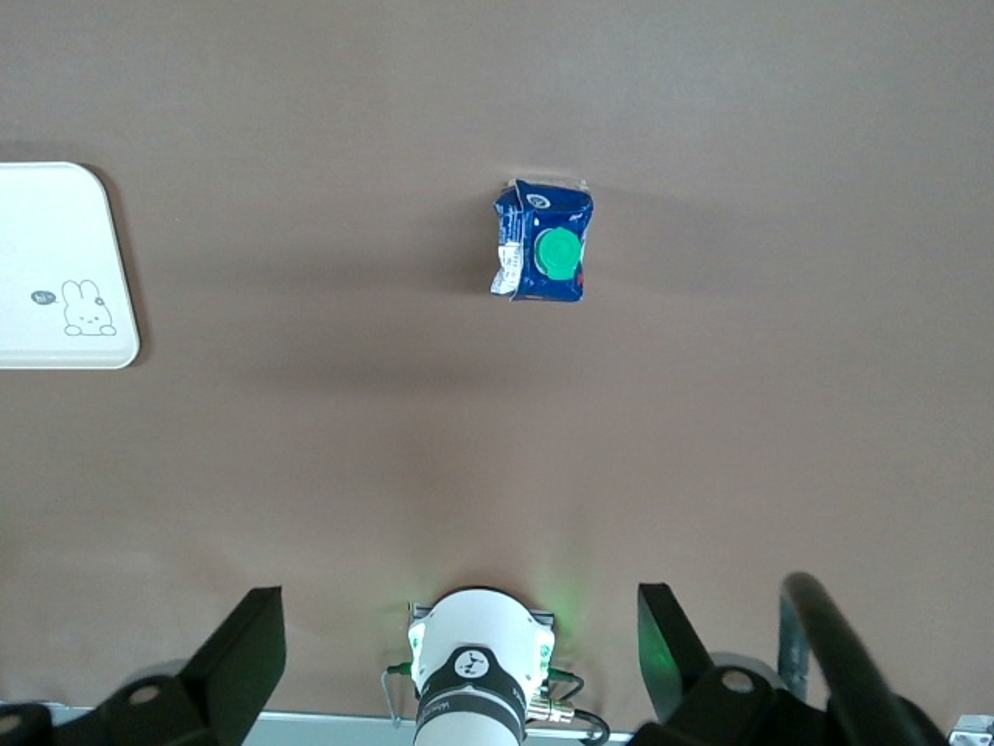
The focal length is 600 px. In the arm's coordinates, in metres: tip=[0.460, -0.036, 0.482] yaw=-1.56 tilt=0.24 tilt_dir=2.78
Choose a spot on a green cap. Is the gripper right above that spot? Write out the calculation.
Green cap: pixel (556, 247)
Spot straight below the gripper: (526, 277)
Gap right in the image ≈ 0.028 m
Gap up in the image ≈ 0.057 m
Image right, in the arm's axes = (cos(yaw), sin(yaw)) = (cos(-1.56), sin(-1.56)) = (0.011, -1.000)
Image up, in the arm's axes = (-sin(yaw), cos(yaw)) = (1.000, 0.011)
Move = gap right × image right + gap up × image up = 0.028 × (0.011, -1.000) + 0.057 × (1.000, 0.011) = (0.057, -0.027) m
Goal = tip + move = (0.460, -0.036) + (0.057, -0.027) = (0.517, -0.063) m
Length of the move = √(0.057² + (-0.027)²) = 0.063 m
Lined up (within 0.02 m)? 0.063 ≥ 0.02, so no
